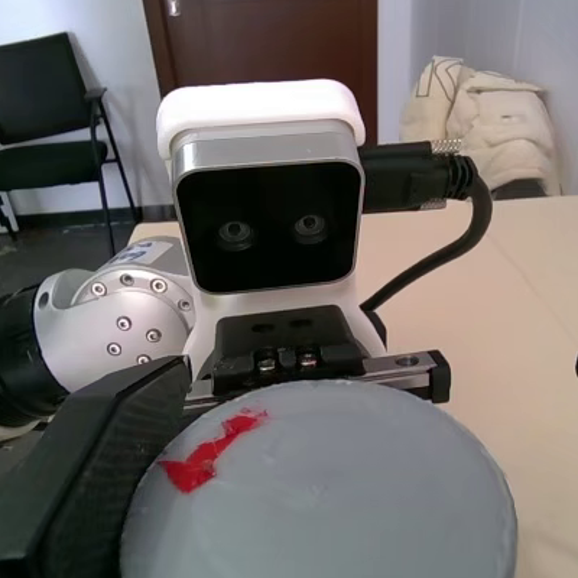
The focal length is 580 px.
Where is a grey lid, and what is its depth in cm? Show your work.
Pixel: (347, 539)
Endpoints: (126, 525), (515, 525)
Size in the image = 515 - 126 = 389 px
True size ≈ 4.7 cm
Distance from the camera = focal length * true size / size in the image = 580 * 4.7 / 389 = 7.0 cm
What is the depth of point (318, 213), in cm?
13.0
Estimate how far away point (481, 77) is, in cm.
120.5
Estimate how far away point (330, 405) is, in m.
0.082
